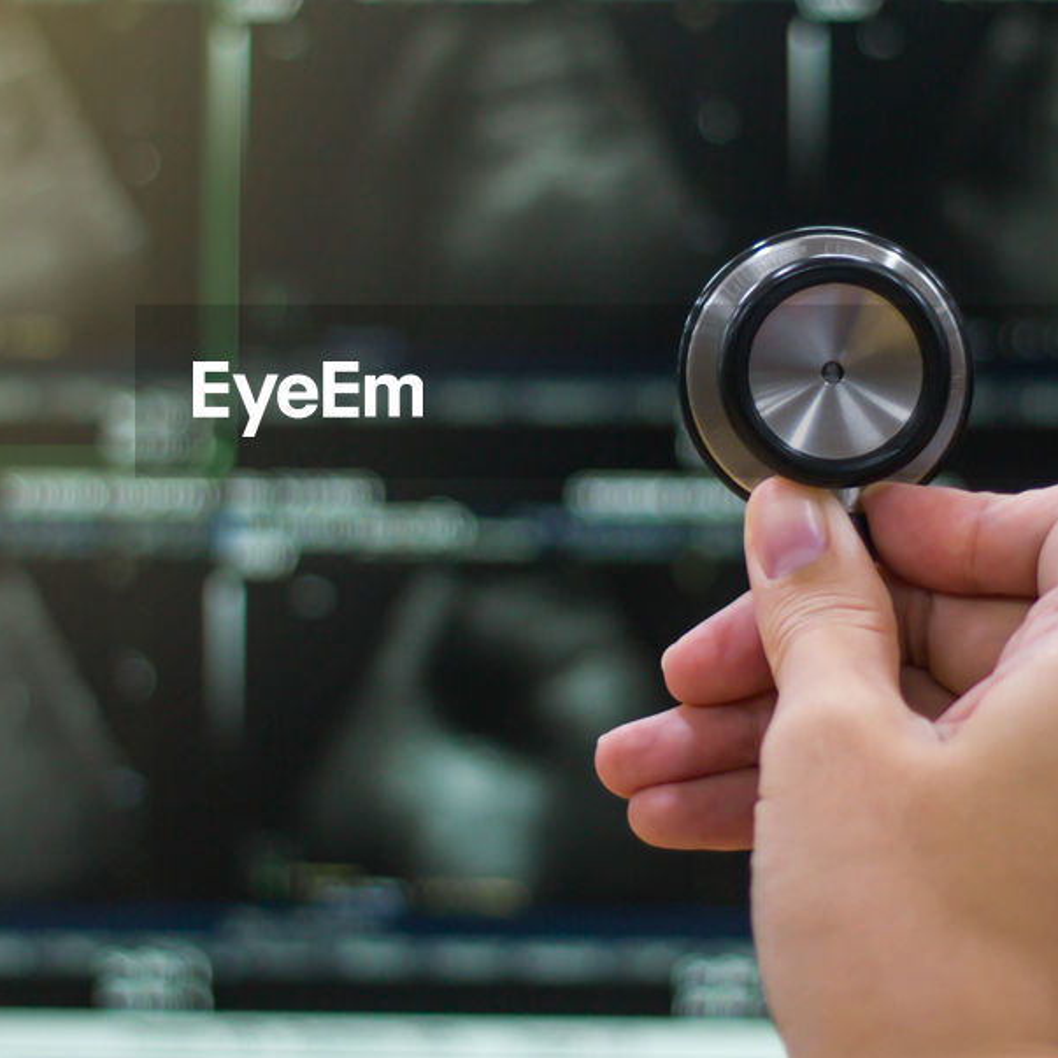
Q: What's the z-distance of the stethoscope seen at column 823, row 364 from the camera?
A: About 32.4 cm.
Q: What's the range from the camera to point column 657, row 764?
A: About 36.2 cm.
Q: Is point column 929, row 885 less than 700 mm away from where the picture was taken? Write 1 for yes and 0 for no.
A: 1
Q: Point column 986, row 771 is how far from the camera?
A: About 30.2 cm.
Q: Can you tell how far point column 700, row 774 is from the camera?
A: About 36.0 cm.
